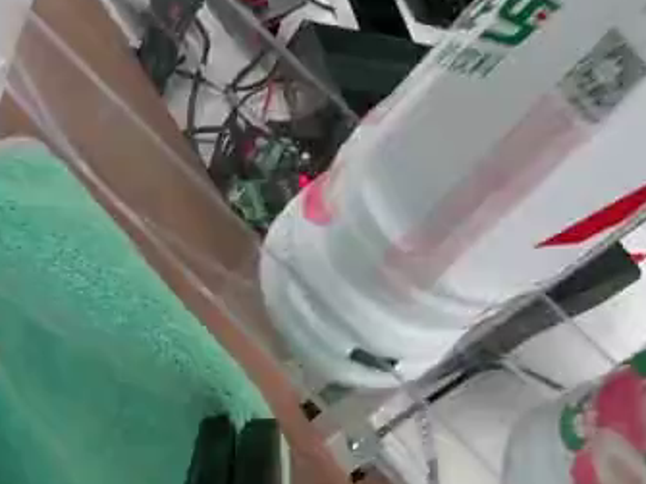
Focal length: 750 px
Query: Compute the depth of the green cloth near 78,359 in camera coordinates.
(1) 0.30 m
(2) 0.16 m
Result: 2
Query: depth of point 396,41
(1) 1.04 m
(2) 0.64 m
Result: 2
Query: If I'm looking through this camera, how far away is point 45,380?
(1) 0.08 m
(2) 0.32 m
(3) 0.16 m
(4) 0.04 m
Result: 3
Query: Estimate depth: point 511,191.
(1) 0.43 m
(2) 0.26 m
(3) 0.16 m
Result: 3
